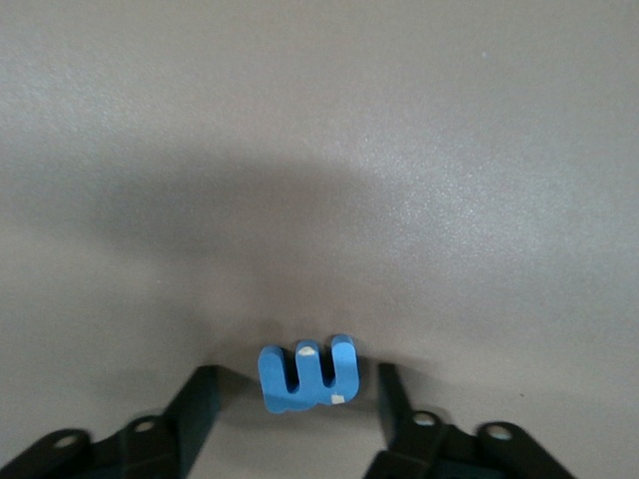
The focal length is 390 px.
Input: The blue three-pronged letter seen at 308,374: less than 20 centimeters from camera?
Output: Yep
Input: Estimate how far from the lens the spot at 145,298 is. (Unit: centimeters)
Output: 14.8 centimeters
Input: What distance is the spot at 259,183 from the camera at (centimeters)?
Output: 14.3 centimeters
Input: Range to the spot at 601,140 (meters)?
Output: 0.139 meters
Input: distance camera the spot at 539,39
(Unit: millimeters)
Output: 135 millimeters
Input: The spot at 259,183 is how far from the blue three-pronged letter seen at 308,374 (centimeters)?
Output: 7.3 centimeters
